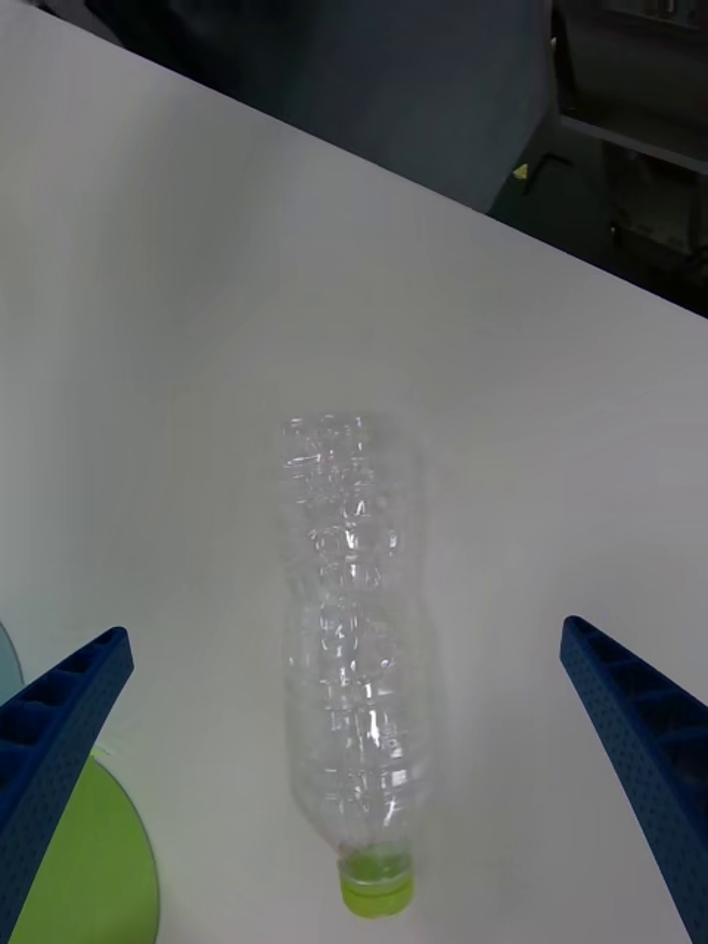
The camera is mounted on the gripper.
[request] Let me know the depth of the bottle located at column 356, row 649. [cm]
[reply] about 28.3 cm
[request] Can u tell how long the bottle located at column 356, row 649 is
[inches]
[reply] about 8.3 in
